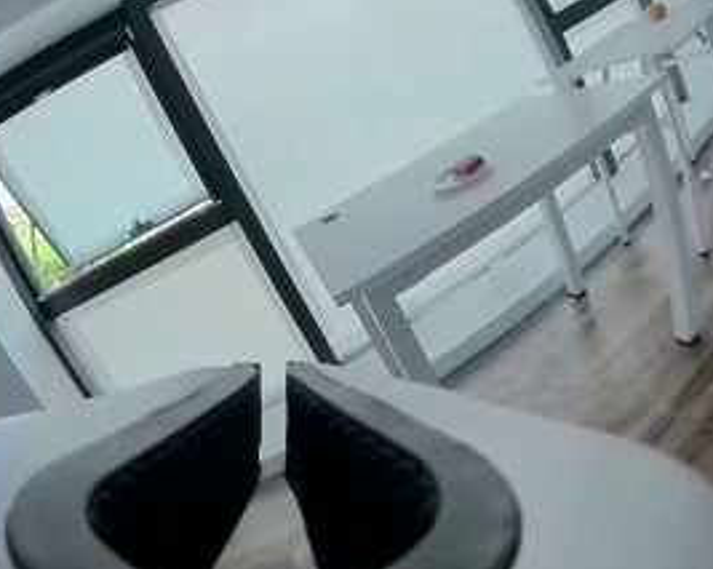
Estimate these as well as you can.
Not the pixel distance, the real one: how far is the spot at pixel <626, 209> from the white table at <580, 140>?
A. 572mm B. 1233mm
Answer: B
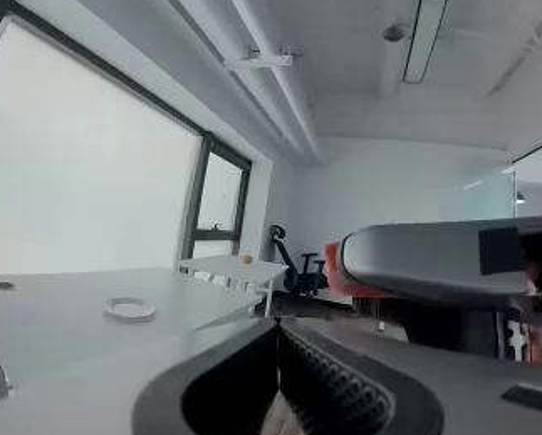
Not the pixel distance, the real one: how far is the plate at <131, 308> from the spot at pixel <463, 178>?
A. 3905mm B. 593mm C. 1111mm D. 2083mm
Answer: A
